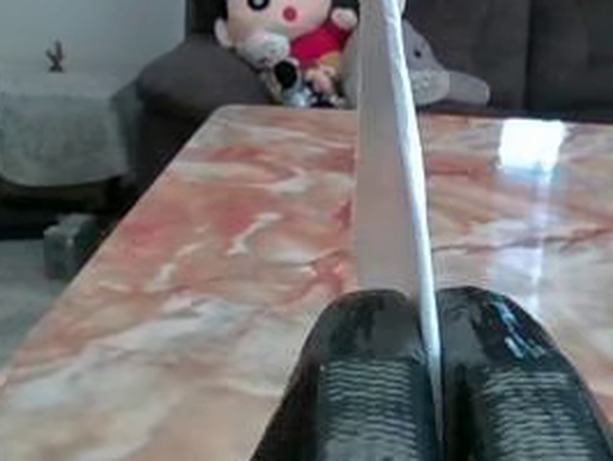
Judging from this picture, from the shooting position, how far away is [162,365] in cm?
41.5

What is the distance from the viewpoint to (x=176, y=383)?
400 mm

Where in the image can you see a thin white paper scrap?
(390, 141)

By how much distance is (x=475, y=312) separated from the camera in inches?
3.38

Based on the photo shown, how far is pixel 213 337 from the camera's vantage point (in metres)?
0.439

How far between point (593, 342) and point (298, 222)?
0.710ft

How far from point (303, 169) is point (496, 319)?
62.2cm

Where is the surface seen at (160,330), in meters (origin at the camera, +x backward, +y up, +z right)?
(-0.446, -0.047, -0.069)

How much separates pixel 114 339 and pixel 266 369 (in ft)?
0.250

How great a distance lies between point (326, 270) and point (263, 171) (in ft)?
0.632

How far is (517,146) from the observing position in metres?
0.792

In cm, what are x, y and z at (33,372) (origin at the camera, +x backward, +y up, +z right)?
(-40.7, -6.1, -11.8)

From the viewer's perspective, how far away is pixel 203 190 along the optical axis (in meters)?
0.649

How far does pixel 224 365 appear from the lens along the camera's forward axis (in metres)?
0.416

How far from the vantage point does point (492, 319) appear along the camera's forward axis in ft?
0.274
